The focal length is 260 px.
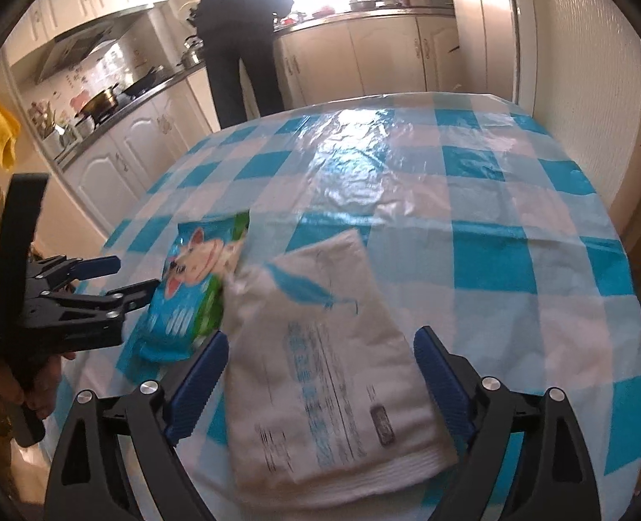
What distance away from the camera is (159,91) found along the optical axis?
1238mm

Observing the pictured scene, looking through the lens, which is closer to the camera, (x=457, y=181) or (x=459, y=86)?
(x=457, y=181)

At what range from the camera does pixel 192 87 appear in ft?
4.897

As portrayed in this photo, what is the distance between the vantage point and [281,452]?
0.090 m

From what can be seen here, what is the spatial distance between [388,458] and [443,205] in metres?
0.166

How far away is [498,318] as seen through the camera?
11.2 centimetres

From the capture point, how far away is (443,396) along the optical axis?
0.245ft

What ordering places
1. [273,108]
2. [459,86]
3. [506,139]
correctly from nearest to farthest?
[506,139], [459,86], [273,108]

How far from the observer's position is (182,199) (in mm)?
286

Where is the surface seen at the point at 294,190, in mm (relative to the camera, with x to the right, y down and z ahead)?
(-23, -64, 228)

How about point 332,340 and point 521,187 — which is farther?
point 521,187

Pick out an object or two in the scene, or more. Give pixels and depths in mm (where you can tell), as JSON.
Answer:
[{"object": "table", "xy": [512, 220], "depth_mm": 148}, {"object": "kitchen counter", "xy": [363, 14]}, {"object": "white paper bag", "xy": [331, 354], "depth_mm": 116}]

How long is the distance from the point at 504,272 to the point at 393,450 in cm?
11.6

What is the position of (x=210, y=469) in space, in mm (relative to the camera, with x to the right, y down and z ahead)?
(-58, 110, 94)

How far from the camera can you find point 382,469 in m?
0.077

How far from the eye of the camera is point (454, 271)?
0.452 feet

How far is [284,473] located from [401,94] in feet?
1.418

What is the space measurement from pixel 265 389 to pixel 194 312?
0.230 ft
